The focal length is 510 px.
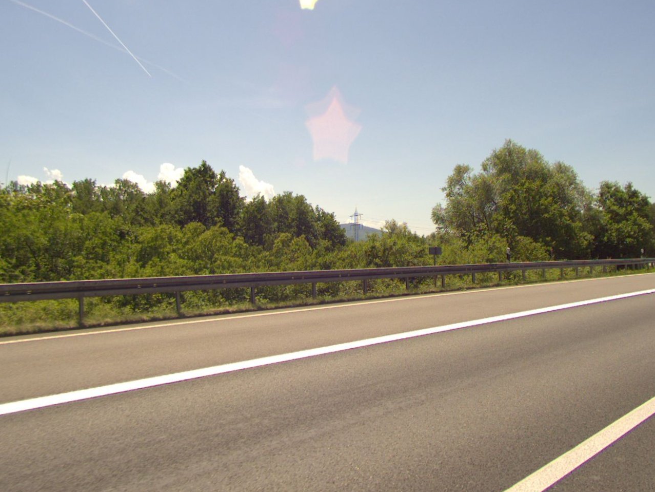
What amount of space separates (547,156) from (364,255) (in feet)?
109

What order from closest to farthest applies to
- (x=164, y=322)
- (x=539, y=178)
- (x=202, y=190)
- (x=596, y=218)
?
(x=164, y=322) → (x=539, y=178) → (x=596, y=218) → (x=202, y=190)

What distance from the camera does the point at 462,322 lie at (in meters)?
10.0

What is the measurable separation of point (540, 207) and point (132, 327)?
118ft

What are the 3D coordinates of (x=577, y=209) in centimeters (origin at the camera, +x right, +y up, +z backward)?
(1954, 272, -4078)

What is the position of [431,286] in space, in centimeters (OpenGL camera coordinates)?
(343, -129, -1712)

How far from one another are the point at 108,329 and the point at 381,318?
16.7 feet

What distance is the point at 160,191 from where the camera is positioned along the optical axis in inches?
2614

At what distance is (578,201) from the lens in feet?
131

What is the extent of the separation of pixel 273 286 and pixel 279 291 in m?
0.27

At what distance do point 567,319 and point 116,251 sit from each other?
1134 cm

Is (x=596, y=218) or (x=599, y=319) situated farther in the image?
(x=596, y=218)

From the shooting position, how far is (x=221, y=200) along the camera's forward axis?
217 ft

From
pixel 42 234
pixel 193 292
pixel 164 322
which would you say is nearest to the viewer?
pixel 164 322

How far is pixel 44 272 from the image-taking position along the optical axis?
17.0 meters

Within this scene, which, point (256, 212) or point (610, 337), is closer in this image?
point (610, 337)

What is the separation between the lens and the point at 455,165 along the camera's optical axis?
51929 mm

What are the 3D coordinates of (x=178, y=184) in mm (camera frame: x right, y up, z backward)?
(-22556, 8946, -75974)

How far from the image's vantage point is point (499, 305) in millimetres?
12435

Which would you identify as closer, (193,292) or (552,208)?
(193,292)

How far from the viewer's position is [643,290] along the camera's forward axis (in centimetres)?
1604

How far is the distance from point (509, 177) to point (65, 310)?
40.5 meters

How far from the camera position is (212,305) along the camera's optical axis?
11.7m
